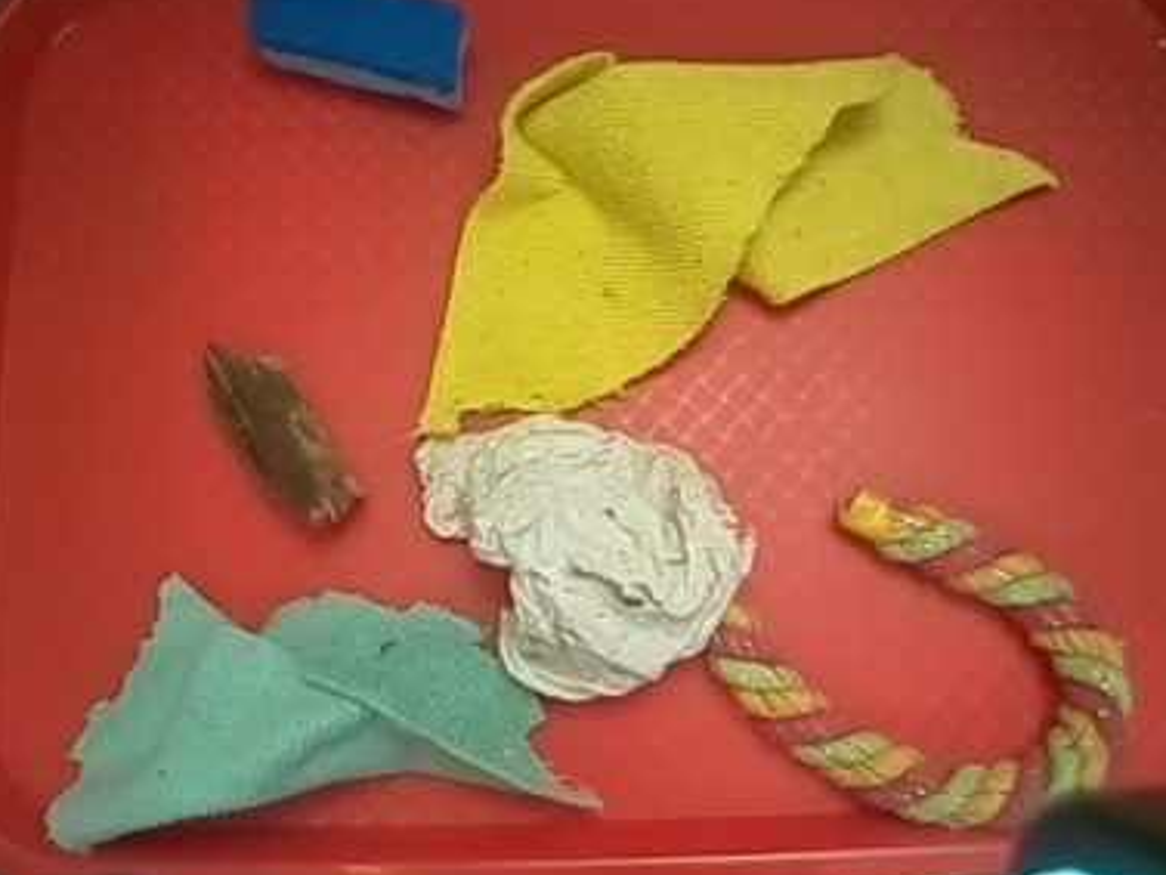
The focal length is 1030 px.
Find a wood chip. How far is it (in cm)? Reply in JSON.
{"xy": [282, 431], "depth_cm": 28.2}
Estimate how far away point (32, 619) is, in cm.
28.9
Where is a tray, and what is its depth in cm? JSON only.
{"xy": [94, 245], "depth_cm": 30.1}
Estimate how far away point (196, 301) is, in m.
0.30
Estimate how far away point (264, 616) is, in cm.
28.9
